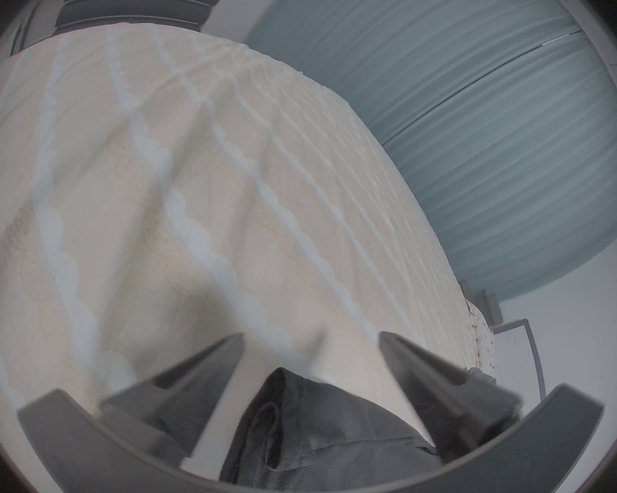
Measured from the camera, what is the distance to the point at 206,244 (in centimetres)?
10.0

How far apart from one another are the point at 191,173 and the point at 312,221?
0.373 feet

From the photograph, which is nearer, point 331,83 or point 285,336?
point 285,336

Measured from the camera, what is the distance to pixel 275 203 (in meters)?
0.155

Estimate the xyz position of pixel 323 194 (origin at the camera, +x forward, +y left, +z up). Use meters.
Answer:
(0.216, -0.018, 0.063)

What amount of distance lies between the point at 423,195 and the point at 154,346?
1475mm

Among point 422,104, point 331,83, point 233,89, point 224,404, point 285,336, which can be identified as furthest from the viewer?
point 331,83

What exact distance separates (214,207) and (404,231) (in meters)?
0.422

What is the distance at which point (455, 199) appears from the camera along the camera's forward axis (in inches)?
41.22

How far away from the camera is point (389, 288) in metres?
0.241

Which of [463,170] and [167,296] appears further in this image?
[463,170]

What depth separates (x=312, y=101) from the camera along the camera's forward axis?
39.3 cm

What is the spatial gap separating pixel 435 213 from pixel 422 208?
0.100 metres

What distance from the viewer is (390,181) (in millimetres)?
551

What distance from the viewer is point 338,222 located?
0.697 feet

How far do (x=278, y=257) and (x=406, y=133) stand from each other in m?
1.348

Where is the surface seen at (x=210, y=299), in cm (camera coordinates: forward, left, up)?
(9.1, 5.4, -2.9)

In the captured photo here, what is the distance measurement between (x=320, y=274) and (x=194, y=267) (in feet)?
0.328

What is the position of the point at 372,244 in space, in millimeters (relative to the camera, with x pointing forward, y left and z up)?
(253, -92, 2)

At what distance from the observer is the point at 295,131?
241 mm

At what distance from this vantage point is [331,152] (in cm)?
29.5

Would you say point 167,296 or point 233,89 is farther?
point 233,89

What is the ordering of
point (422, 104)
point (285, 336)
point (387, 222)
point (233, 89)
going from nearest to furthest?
point (285, 336) < point (233, 89) < point (387, 222) < point (422, 104)
